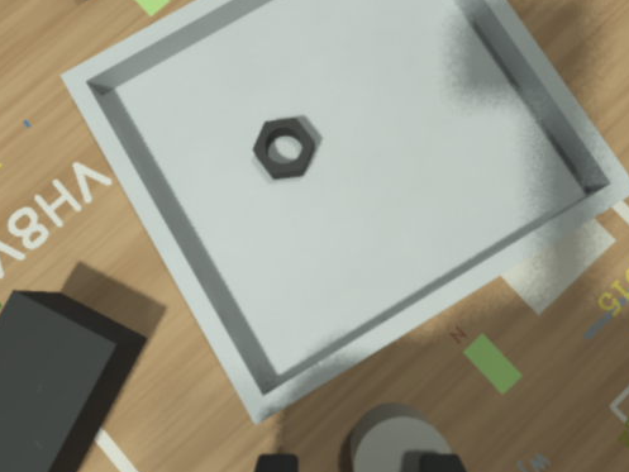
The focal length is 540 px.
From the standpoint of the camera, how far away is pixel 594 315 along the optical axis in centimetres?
16.3

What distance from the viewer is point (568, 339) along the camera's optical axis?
6.38 inches

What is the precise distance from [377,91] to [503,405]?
0.335ft

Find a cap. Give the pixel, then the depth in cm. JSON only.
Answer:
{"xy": [392, 458], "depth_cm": 13.9}

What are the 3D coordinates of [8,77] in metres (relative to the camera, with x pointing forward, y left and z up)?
(0.176, 0.099, 0.051)

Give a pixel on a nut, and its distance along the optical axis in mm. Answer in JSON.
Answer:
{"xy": [284, 130], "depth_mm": 163}

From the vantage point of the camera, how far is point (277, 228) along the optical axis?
0.165m

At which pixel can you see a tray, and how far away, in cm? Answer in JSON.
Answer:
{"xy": [385, 168], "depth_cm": 16.6}

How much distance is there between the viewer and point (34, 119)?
0.570ft

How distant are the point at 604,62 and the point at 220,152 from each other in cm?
12.5

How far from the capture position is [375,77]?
170 millimetres

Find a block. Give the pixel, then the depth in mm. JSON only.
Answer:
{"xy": [29, 404], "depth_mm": 139}

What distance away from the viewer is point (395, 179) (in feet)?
0.544

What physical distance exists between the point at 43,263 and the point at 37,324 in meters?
0.033

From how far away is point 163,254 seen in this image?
153 millimetres

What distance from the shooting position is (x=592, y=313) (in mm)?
163

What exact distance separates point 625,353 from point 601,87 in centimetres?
8.3

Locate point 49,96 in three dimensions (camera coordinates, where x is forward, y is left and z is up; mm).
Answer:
(175, 85, 45)
